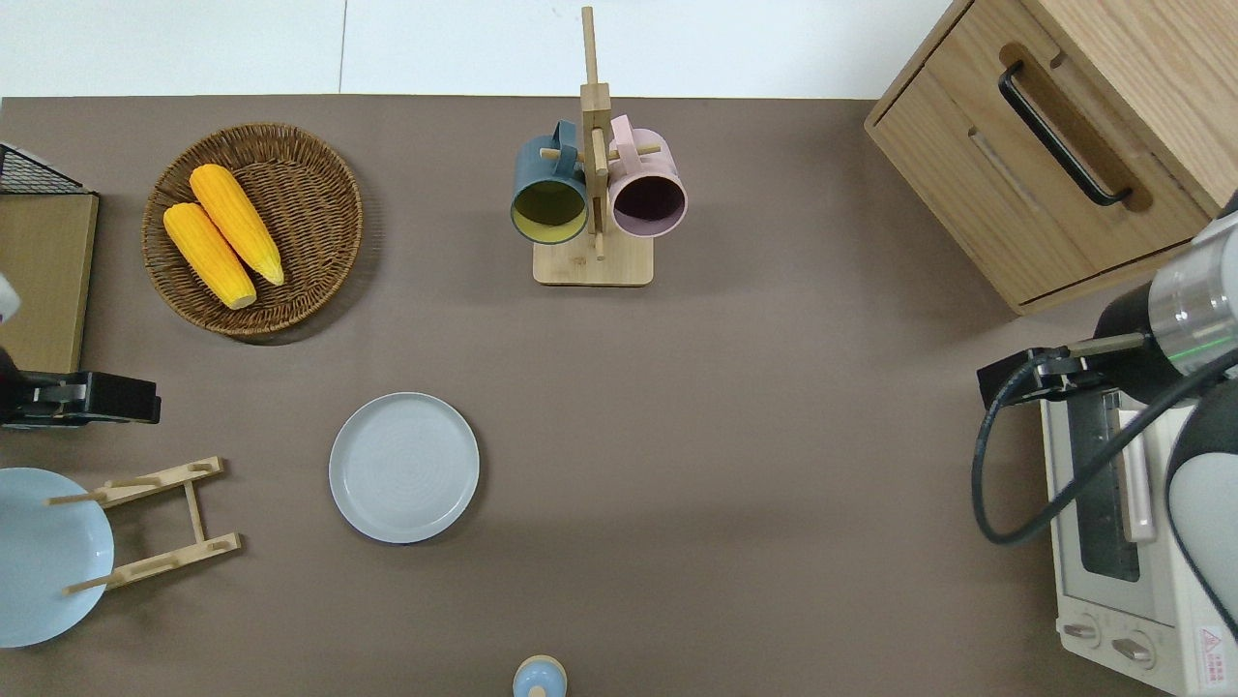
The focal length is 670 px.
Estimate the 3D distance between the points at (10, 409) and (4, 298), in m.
0.090
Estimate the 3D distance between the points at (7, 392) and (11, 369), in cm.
1.5
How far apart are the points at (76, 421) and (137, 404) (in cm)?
3.5
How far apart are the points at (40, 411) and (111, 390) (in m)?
0.039
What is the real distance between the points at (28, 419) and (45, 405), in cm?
2.3
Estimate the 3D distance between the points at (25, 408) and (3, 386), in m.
0.023
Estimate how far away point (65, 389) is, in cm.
41.8
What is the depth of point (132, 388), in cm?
46.6
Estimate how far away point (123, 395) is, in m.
0.447
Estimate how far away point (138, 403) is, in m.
0.464
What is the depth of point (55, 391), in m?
0.419
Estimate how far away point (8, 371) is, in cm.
40.1
